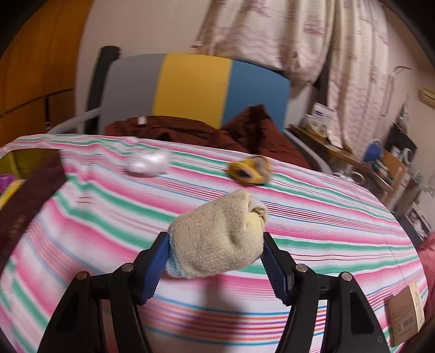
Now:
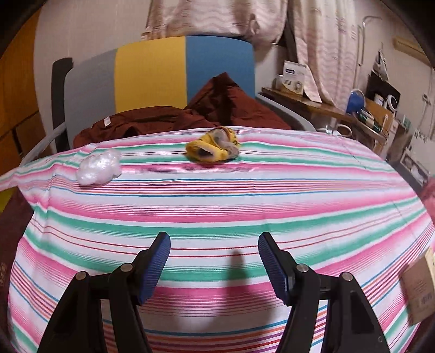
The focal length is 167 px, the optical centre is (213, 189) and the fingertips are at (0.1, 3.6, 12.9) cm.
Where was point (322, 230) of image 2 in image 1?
[326, 252]
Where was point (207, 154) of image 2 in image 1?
[245, 176]
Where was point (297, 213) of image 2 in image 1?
[308, 236]
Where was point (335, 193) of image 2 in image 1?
[341, 228]
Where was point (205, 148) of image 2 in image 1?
[245, 171]
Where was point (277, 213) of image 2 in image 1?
[293, 233]
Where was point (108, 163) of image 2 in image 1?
[160, 159]
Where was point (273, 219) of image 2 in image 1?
[289, 237]
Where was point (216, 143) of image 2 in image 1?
[255, 168]
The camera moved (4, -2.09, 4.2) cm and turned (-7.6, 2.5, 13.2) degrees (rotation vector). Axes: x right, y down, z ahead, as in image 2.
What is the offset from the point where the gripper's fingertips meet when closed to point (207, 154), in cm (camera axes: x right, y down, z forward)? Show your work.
In image 1: (245, 176)
Lens distortion: small
Corrected for the turn = (245, 176) rotated by (7.6, -2.5, -13.2) degrees = (232, 147)
Disparity in x = 232 - 207 = 25 px
Pixels from centre = 232 - 213 = 19 px
Depth = (focal length × move right - pixels from centre × move ahead) / disparity = (167 × 4 - 19 × 4.2) / 25 = (668 - 79.8) / 25 = 588.2 / 25 = 23.5 cm
Right of the camera = (x - centre x) × depth / focal length = (207 - 213) × 23.5 / 167 = -0.8 cm
Down from the camera = (y - centre y) × depth / focal length = (154 - 189) × 23.5 / 167 = -4.9 cm
From the fingertips = (right, down, depth) - fingertips = (-0.8, -4.9, 23.5) - (0.1, 3.6, 12.9) = (-0.9, -8.5, 10.6) cm
Between the fingers? no
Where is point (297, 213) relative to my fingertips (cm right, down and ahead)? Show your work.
In image 1: (308, 236)
Lens distortion: too large to triangulate
Estimated depth ≈ 18.3 cm
Right of the camera ≈ 10.1 cm
Down from the camera ≈ 2.9 cm
From the fingertips = (right, down, depth) - fingertips = (10.1, 2.9, 18.3) - (0.1, 3.6, 12.9) = (10.0, -0.7, 5.4) cm
Between the fingers? no
